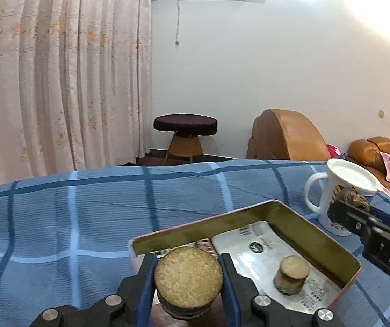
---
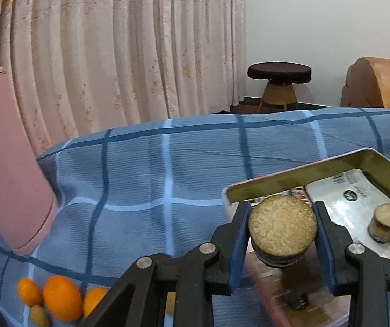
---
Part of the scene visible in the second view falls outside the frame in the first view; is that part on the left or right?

left

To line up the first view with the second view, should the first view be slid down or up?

up

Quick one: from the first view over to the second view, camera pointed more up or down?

down

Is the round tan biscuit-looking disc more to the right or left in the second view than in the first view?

right

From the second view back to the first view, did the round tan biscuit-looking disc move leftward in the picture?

yes

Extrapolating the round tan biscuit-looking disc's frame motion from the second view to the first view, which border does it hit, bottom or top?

bottom

